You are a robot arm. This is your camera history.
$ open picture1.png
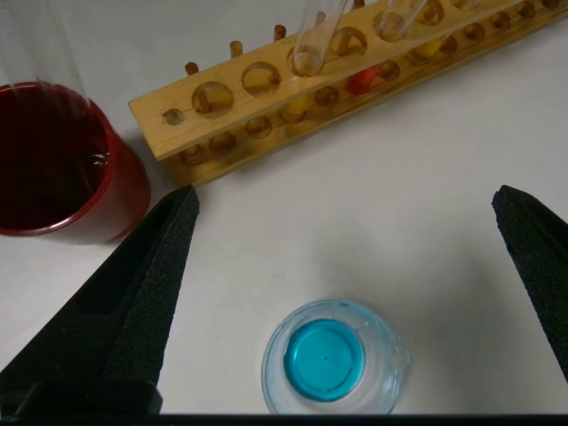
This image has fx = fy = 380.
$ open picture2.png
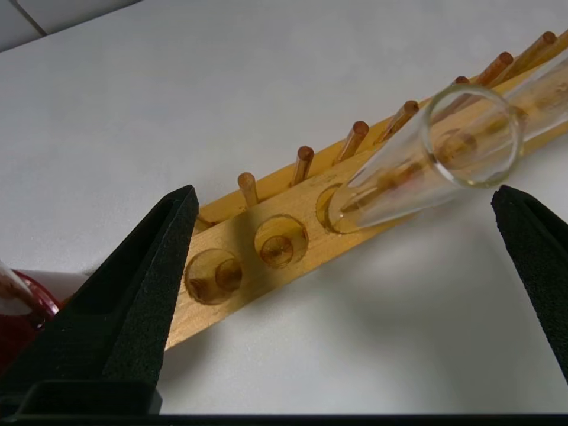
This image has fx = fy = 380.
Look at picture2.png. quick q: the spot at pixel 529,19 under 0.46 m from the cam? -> yes
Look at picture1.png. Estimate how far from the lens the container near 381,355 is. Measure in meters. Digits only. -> 0.276
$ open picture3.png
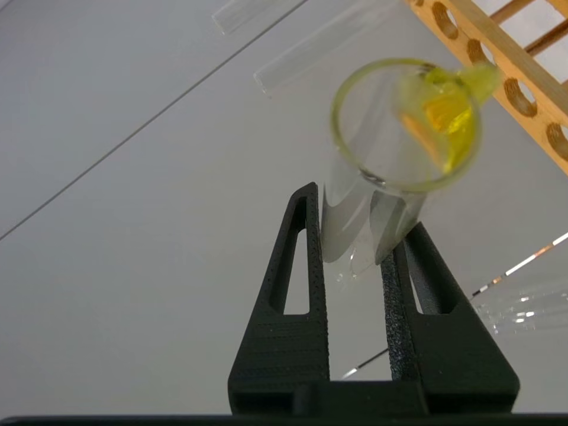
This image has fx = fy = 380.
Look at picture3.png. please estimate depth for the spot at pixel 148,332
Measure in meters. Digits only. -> 0.464
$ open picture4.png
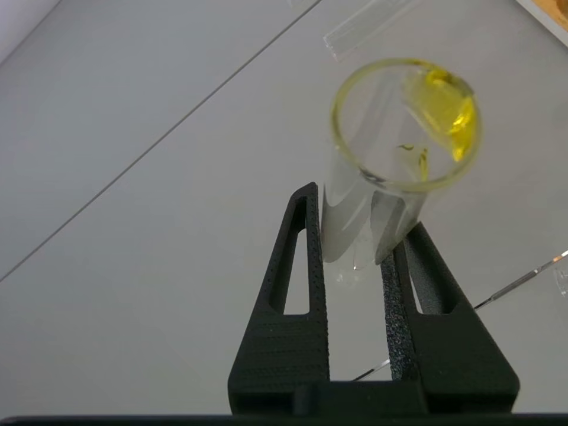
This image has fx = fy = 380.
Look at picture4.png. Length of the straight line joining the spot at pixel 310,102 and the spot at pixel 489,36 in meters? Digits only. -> 0.204
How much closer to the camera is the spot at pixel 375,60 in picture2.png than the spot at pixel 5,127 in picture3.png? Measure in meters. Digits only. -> 0.314
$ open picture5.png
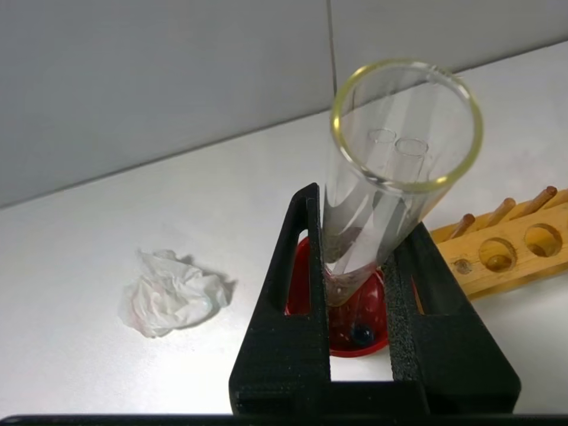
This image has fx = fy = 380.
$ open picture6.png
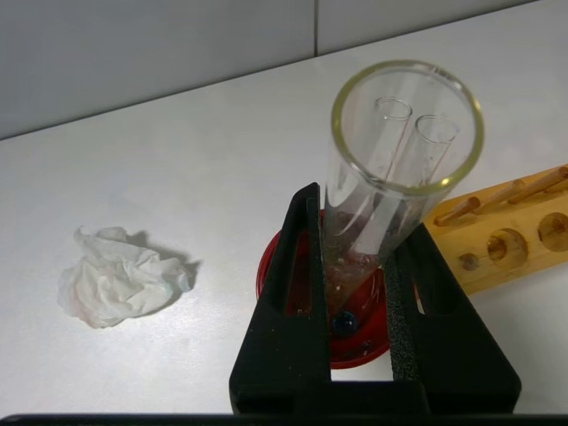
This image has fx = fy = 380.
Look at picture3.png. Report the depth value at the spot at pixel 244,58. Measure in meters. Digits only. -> 0.491
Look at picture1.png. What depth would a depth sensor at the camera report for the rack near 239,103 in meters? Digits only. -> 0.215
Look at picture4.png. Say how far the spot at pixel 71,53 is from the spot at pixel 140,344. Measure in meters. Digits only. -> 0.459
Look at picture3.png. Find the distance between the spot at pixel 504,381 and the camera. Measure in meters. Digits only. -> 0.065
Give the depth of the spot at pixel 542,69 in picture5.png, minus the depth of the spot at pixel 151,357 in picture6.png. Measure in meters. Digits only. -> 0.080
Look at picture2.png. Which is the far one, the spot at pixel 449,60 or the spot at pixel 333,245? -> spot at pixel 449,60
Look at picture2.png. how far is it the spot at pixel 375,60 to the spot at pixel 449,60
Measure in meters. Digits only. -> 0.056
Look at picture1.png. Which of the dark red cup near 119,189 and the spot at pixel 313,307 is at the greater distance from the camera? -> spot at pixel 313,307
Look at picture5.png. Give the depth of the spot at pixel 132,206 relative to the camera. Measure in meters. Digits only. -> 0.394
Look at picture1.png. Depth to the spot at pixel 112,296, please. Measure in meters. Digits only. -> 0.082
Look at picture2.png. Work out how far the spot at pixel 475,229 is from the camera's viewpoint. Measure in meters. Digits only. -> 0.247
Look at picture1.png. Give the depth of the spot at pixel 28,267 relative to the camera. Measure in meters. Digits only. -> 0.281
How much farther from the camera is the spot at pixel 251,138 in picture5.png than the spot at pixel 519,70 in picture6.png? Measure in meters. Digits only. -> 0.081
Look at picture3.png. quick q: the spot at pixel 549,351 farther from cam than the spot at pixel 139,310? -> no
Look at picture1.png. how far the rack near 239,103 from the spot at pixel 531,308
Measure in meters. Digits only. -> 0.271
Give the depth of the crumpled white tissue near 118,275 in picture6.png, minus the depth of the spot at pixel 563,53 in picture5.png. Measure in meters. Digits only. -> -0.090
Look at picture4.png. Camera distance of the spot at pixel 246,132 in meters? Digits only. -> 0.487
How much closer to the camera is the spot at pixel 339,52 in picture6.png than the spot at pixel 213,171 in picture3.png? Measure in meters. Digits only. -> 0.140
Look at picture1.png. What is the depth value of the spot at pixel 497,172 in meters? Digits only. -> 0.310
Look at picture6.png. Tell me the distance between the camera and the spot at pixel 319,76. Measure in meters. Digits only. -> 0.331
